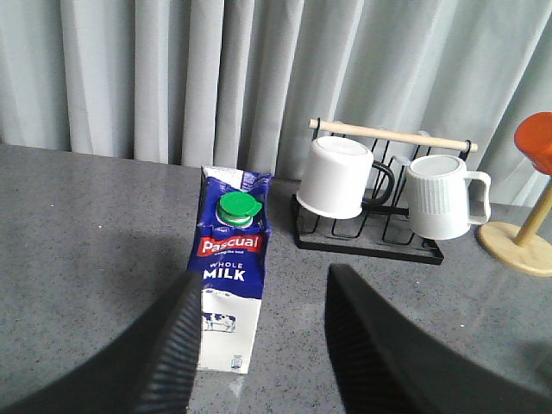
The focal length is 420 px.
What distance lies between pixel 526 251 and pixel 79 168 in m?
0.753

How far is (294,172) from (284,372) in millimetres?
440

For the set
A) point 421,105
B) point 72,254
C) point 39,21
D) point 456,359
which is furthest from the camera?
point 421,105

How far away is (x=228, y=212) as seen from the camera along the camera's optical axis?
0.344m

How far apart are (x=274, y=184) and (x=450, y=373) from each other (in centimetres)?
71.2

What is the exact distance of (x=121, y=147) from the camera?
76.9 cm

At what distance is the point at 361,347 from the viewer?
0.087 m

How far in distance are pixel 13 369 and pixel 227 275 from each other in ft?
0.736

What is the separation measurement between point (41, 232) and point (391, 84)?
1.895ft

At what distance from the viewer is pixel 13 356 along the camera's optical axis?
0.409m

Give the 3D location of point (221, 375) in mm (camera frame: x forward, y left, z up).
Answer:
(431, 56, -190)

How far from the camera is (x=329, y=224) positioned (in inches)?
27.15

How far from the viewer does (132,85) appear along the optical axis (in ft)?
2.355

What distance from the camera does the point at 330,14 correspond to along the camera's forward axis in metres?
0.665

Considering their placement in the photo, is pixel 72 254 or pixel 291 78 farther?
pixel 291 78

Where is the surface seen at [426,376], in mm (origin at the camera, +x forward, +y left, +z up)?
(69, -24, -30)

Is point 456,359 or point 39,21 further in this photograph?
point 39,21

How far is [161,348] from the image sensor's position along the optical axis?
0.080 metres

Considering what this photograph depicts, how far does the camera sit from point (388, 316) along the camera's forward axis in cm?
8.8

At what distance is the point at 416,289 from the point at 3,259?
1.757ft

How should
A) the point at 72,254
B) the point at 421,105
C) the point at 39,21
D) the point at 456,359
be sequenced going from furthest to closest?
the point at 421,105
the point at 39,21
the point at 72,254
the point at 456,359

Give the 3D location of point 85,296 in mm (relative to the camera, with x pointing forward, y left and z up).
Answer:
(486, 218, -124)

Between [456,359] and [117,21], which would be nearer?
[456,359]
